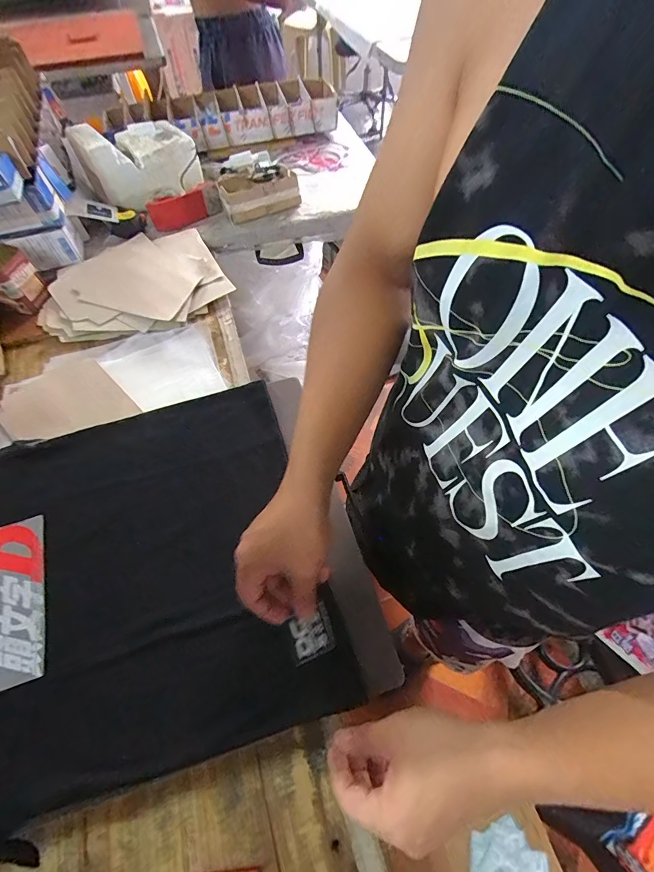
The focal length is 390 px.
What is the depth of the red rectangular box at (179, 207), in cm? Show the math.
Opposite edges: (150, 221), (219, 197)
Physical size ≈ 16.6 cm
Apparent size = √((219 − 150)² + (221 − 197)²) = 73 px
Depth = focal length × physical size ÷ apparent size = 390 × 16.6 ÷ 73 = 88.7 cm
